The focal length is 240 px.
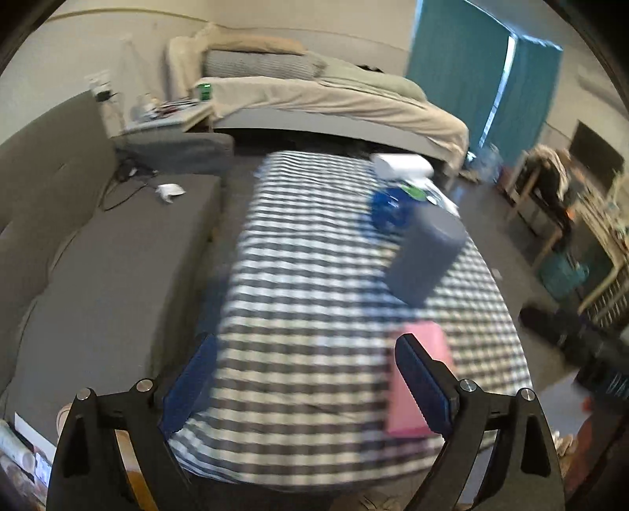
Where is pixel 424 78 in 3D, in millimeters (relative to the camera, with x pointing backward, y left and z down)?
(-2090, -1516, -2436)

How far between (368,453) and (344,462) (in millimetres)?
22

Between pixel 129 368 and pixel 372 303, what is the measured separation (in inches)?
17.72

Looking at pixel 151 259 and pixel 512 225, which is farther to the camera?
pixel 512 225

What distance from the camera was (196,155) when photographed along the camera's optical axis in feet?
2.489

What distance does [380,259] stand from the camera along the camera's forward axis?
312 millimetres

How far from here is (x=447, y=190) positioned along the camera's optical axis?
167.7 centimetres

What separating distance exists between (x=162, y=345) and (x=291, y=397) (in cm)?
38.2

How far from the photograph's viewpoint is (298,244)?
12.05 inches

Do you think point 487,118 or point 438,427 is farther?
point 487,118

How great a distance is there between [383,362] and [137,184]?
38.50 inches

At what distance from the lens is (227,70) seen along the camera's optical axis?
1162 mm

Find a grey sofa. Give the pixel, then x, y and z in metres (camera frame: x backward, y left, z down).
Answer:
[98, 256], at (-0.491, 0.580, -0.036)

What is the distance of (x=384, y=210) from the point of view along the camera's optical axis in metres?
0.323

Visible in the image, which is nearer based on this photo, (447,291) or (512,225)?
(447,291)

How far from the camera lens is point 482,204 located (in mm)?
1692

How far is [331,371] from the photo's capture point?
207 mm

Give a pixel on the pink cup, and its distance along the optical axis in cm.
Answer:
(404,414), 15.1 cm

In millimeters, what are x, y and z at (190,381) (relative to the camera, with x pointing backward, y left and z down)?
(-80, 45, 44)
